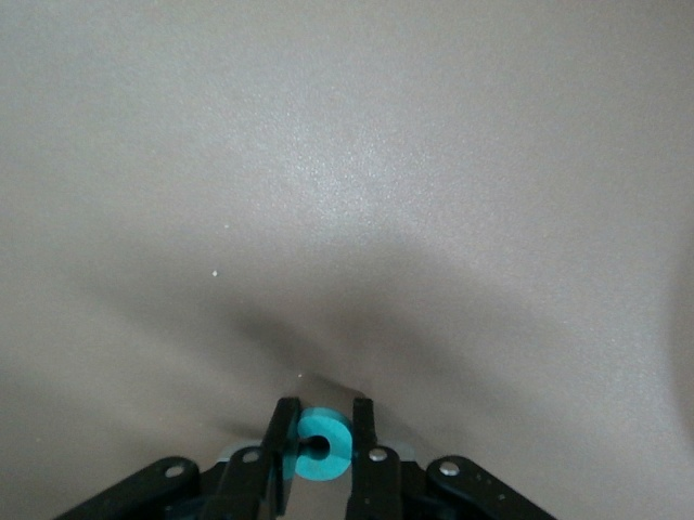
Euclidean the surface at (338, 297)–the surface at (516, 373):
2.9 inches.
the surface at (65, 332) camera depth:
6.0 inches.
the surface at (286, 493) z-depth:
5.4 inches.
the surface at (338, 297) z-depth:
6.1 inches.
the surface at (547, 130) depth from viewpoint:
6.0 inches.
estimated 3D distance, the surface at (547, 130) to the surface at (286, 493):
6.1 inches.
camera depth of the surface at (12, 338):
6.0 inches.
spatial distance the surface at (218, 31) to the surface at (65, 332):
4.8 inches.
